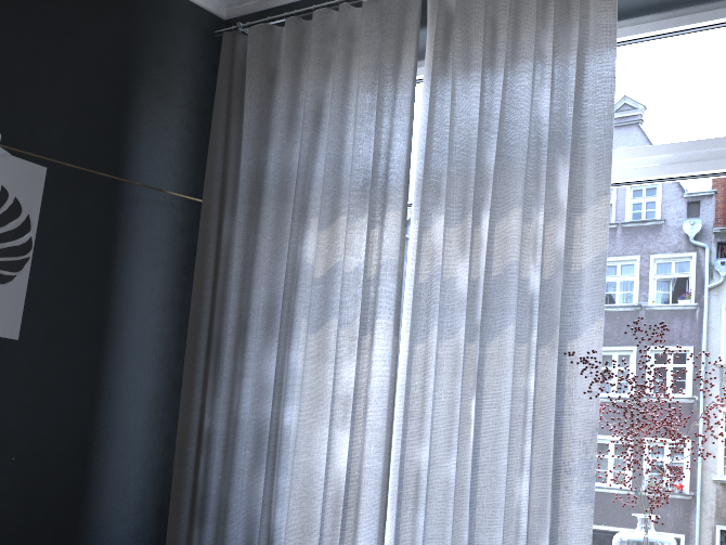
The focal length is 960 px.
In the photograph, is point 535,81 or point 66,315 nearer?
point 535,81

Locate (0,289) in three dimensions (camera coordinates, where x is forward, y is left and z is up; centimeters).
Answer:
(307, 112, -6)

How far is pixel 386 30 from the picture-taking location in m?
3.22

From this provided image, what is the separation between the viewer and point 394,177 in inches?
125

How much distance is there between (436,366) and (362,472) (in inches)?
17.6

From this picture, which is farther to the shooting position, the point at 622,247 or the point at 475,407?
the point at 622,247

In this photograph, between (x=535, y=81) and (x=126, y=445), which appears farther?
(x=126, y=445)

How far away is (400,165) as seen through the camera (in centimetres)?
316

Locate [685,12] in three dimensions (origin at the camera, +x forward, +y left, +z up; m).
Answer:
(3.01, -1.02, 0.82)

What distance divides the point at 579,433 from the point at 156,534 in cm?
183

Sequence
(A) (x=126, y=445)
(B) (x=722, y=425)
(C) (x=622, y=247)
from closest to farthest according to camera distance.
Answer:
(B) (x=722, y=425)
(C) (x=622, y=247)
(A) (x=126, y=445)

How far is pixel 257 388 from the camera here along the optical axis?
10.8 ft

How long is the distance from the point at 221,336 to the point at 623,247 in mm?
1463

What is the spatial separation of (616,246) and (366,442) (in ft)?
3.30

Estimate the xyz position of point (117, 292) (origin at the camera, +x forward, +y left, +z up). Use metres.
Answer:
(3.55, 0.88, -0.07)

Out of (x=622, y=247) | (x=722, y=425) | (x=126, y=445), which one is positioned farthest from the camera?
(x=126, y=445)

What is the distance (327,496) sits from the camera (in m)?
3.03

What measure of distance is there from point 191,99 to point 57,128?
0.64 metres

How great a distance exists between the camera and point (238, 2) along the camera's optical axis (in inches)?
156

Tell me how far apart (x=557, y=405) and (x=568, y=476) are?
0.19 metres

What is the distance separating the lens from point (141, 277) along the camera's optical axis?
364 cm

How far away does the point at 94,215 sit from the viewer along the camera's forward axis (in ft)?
11.5

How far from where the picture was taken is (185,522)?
11.1 feet
